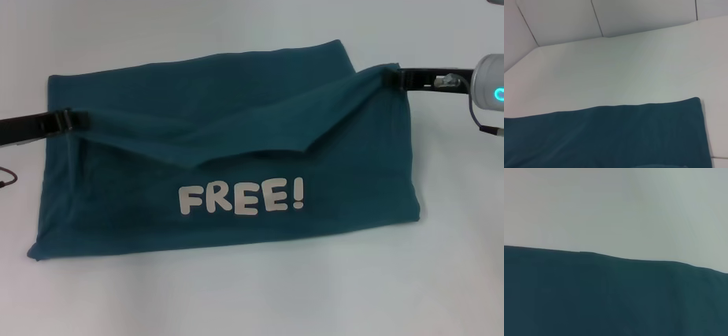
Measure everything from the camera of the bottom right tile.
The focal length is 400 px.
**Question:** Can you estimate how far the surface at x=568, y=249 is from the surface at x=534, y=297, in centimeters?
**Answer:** ~9.1 centimeters

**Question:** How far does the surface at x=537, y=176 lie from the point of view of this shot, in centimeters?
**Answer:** ~52.0 centimeters

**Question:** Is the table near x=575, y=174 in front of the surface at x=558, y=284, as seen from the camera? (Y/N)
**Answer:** N

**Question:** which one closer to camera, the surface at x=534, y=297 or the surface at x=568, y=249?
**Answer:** The surface at x=534, y=297

